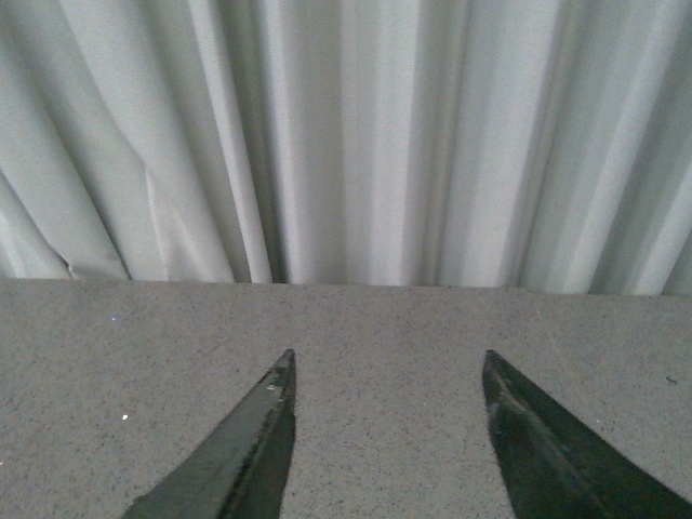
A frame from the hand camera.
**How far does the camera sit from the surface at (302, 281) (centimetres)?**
62.3 centimetres.

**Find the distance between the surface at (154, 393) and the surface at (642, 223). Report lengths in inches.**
Straight line: 24.6 inches.

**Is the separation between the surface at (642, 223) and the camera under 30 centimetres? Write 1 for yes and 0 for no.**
0

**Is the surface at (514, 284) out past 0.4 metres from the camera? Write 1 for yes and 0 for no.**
1

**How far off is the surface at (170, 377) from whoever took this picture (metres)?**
Around 0.459 metres.

